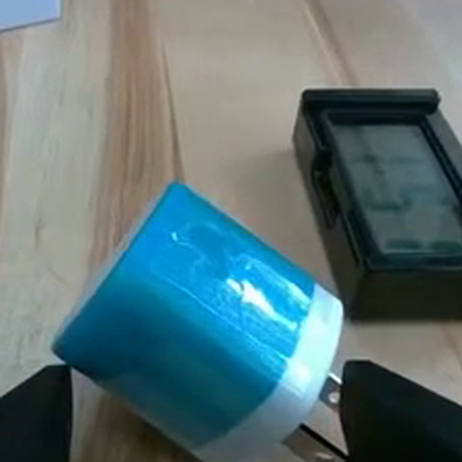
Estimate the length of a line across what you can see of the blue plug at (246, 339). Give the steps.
True size ≈ 3.2 cm
Edges: (172, 442), (299, 267)
Size in pixels = sqrt((299 - 172)^2 + (442 - 267)^2) = 216 px
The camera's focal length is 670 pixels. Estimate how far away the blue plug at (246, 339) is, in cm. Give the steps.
Depth = focal length * true size / size in pixels = 670 * 3.2 / 216 = 9.9 cm
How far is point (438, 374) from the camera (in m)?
0.13
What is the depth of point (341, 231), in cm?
14.1
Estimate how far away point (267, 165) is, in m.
0.17
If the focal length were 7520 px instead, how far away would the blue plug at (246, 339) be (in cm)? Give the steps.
Depth = focal length * true size / size in pixels = 7520 * 3.2 / 216 = 111.4 cm
